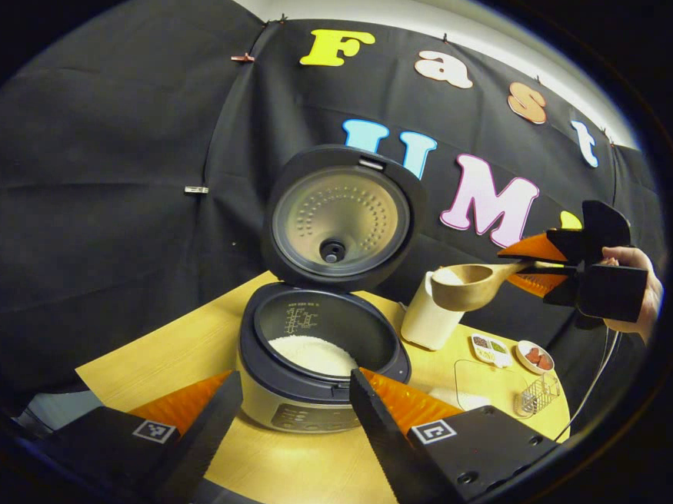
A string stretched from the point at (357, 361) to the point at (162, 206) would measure 82.6 centimetres.
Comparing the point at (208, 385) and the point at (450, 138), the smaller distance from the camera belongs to the point at (208, 385).
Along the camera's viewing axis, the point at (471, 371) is 50.0 centimetres out.
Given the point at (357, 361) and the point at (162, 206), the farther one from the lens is the point at (162, 206).
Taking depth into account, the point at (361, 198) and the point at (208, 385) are 31.1 centimetres apart.
